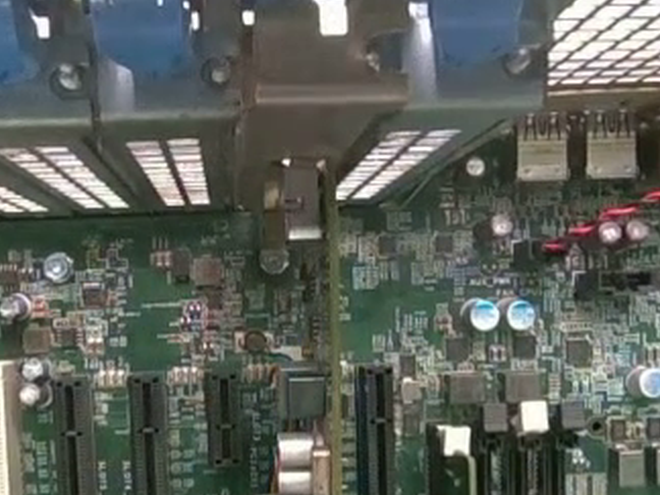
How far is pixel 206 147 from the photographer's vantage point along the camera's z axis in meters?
0.135

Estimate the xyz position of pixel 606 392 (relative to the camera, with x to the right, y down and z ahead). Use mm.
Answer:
(76, 41, 228)

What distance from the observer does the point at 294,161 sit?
145 millimetres

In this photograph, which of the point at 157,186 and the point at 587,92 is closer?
the point at 157,186

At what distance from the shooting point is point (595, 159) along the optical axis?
21.6 cm

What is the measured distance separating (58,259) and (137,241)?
2.2 cm

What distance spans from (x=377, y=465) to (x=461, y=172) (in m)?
0.082

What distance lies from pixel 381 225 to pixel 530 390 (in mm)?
60

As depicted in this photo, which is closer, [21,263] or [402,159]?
[402,159]

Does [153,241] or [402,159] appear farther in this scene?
[153,241]

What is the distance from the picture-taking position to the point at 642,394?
0.729 ft

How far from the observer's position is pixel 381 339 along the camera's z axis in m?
0.221

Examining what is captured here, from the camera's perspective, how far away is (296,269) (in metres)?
0.220

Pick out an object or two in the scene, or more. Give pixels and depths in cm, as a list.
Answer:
- motherboard (573,463): 22.5 cm

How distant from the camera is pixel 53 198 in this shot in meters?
0.179

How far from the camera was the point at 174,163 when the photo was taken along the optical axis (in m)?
0.148

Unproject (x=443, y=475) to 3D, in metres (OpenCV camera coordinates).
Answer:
(0.030, 0.060, 0.208)
